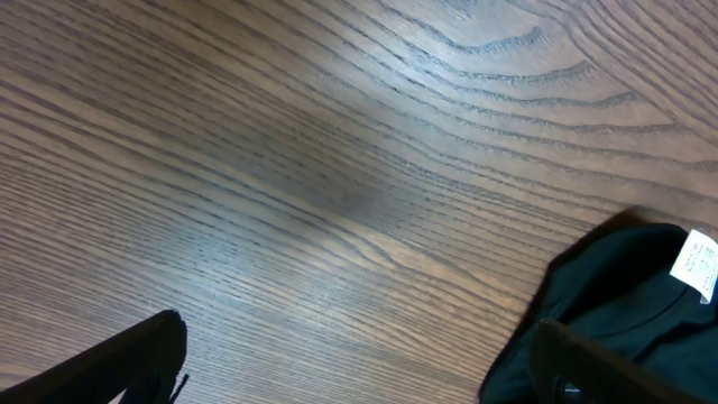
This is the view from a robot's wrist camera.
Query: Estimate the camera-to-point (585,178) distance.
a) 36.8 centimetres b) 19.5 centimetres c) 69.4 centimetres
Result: b
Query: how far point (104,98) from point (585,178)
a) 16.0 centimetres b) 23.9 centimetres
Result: b
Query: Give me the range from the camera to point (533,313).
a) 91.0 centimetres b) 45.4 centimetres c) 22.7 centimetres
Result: c
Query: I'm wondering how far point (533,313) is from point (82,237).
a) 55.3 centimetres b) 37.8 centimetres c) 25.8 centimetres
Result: c
